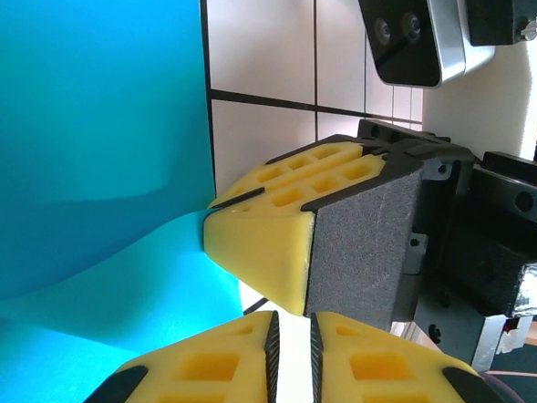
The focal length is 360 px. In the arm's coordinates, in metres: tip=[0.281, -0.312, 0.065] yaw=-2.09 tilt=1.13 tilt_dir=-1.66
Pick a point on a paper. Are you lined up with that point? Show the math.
Paper: at (91, 112)
Spot straight below the gripper: (146, 293)
Gap right in the picture ~ -0.017 m
Gap up in the picture ~ 0.057 m
Picture right, in the arm's axes = (cos(yaw), sin(yaw)) = (cos(-2.09), sin(-2.09)) = (-0.496, -0.868)
Picture up, in the arm's axes = (-sin(yaw), cos(yaw)) = (0.868, -0.496)
Move = gap right * picture right + gap up * picture up = -0.017 * (-0.496, -0.868) + 0.057 * (0.868, -0.496) = (0.058, -0.014) m
Goal = tip + move = (0.281, -0.312) + (0.058, -0.014) = (0.339, -0.326) m
Length of the move = sqrt(0.058**2 + (-0.014)**2) = 0.060 m
Lined up (within 0.02 m)? 0.060 >= 0.02, so no
